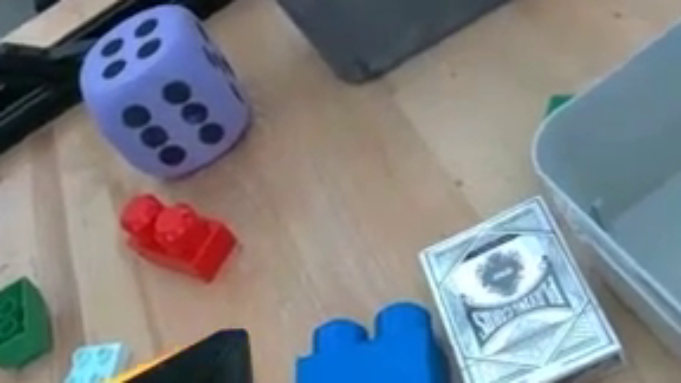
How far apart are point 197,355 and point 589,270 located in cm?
27.8

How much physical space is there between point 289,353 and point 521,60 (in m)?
0.215

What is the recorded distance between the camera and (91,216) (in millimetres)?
540

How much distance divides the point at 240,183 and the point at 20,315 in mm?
154

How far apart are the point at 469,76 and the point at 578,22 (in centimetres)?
7.1

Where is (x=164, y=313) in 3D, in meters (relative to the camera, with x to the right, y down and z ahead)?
(-0.101, 0.071, 0.451)

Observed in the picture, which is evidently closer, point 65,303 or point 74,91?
point 65,303

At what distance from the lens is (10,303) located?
0.483 metres

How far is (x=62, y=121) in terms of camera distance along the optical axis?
636 millimetres

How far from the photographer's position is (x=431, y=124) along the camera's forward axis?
448 millimetres

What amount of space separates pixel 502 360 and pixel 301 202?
0.179 meters

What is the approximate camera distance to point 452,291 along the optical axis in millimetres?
348

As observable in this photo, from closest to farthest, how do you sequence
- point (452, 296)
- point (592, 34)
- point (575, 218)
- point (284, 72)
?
point (575, 218) < point (452, 296) < point (592, 34) < point (284, 72)

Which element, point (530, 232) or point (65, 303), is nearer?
point (530, 232)

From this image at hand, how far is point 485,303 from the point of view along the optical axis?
0.335 m

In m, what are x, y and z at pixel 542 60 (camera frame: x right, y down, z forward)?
(0.118, -0.076, 0.439)

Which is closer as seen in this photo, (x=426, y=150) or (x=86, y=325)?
(x=426, y=150)

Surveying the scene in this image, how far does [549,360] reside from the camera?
1.002 ft

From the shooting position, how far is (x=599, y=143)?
319 mm

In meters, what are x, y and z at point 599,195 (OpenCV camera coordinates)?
(0.117, 0.002, 0.335)

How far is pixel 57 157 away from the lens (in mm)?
607

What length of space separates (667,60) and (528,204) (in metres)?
0.091

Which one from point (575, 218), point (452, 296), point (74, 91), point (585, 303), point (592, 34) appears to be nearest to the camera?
point (575, 218)
